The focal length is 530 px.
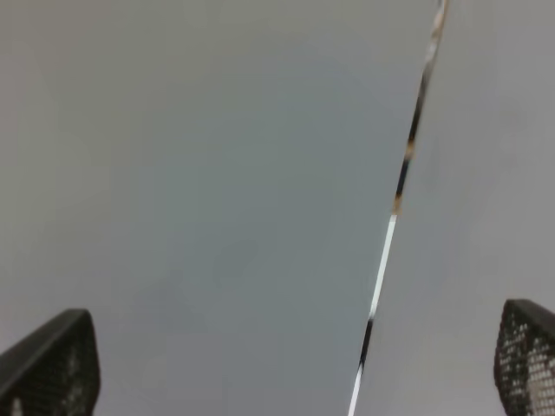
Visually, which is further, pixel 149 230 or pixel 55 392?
pixel 149 230

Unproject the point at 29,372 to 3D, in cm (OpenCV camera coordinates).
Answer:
(-4.5, 2.9, 9.5)

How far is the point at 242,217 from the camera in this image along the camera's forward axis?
290mm

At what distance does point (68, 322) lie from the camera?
0.111m

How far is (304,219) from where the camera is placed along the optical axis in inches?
11.70

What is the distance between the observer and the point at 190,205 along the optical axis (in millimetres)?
282

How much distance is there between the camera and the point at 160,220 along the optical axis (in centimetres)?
28.3

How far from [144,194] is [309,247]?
97 mm

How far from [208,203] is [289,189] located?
0.044 meters

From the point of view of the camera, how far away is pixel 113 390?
33.1 cm

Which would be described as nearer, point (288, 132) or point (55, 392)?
point (55, 392)

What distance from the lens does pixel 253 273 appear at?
1.009ft

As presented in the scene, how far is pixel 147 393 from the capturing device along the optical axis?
0.335 meters

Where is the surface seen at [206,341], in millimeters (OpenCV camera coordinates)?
(-44, 82, 324)

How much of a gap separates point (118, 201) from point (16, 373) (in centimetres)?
18.9

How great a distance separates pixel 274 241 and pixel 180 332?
81 millimetres

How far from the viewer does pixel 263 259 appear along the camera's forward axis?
0.999 feet

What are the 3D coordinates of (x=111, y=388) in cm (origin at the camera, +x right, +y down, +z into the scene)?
(-10.4, 11.2, 33.0)

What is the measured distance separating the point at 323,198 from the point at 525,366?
0.184 m

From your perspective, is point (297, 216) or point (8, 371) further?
point (297, 216)

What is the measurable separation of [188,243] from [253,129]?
74mm
